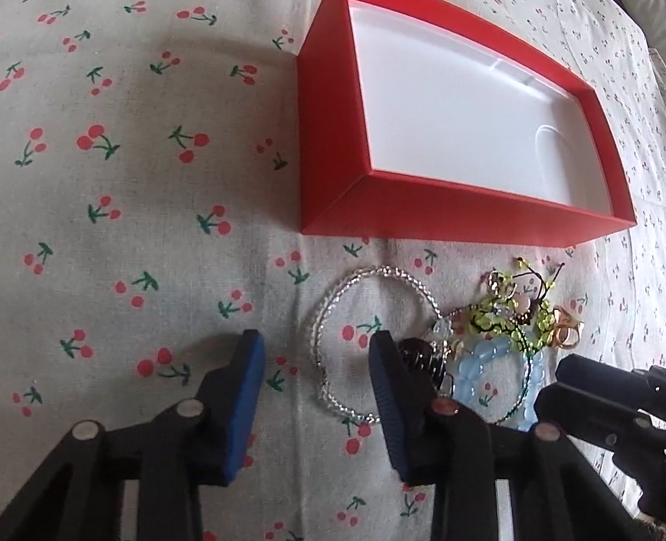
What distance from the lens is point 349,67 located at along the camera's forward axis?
0.091 metres

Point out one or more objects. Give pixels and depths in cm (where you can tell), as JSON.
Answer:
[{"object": "light blue bead bracelet", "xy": [478, 368]}, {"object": "open red box", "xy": [329, 133], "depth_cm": 10.5}, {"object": "clear bead bracelet", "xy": [325, 308]}, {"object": "green bead cord bracelet", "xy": [491, 317]}]

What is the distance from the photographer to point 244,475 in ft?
0.363

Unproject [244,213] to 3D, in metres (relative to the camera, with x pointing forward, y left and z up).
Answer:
(0.123, 0.032, 0.020)

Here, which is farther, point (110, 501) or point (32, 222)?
point (32, 222)

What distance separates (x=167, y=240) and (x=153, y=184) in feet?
0.069

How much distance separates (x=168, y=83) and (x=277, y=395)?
0.128 m

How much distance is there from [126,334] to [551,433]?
0.128m

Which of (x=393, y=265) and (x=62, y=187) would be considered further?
(x=393, y=265)

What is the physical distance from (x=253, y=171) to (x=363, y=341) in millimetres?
78

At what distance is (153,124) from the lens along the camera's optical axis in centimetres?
11.2

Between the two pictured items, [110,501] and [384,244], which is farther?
[384,244]

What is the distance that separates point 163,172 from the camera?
11.2cm

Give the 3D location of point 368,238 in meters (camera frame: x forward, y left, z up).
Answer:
(0.146, -0.015, 0.013)

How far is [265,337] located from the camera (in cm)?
12.2

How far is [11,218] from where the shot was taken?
8.8 cm

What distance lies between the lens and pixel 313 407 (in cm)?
12.6

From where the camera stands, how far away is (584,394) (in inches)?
4.26
